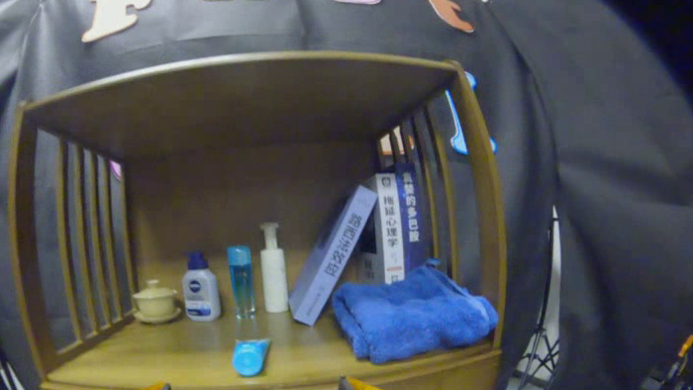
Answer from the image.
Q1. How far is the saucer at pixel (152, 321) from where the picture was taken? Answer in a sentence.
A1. It's 43.6 cm away.

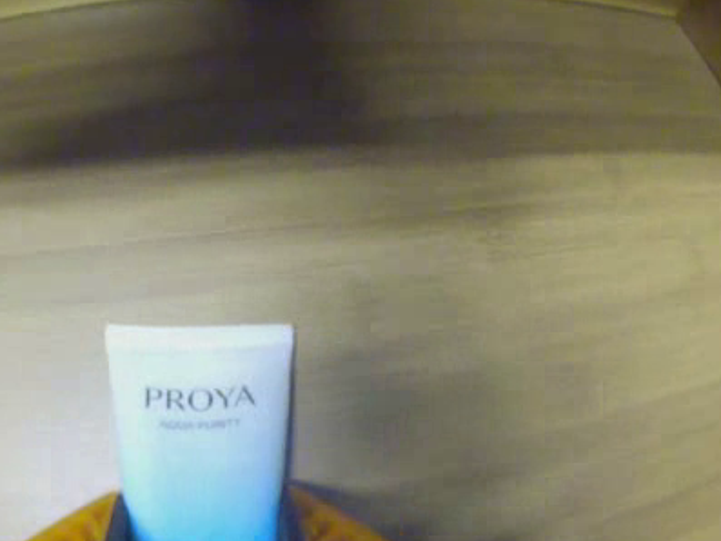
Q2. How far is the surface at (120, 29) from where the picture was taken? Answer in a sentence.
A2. It's 21.7 cm away.

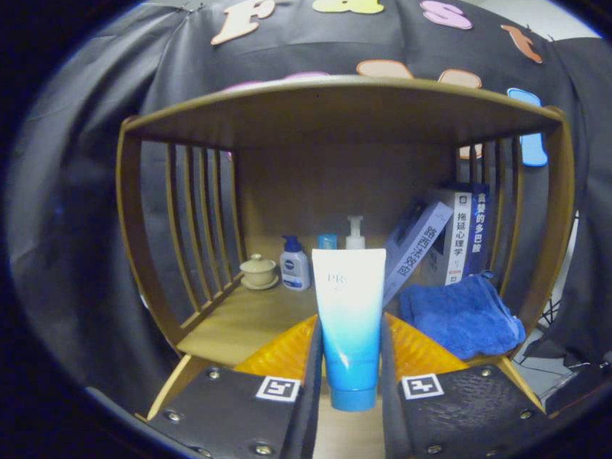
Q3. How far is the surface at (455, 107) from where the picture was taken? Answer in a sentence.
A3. It's 19.4 cm away.

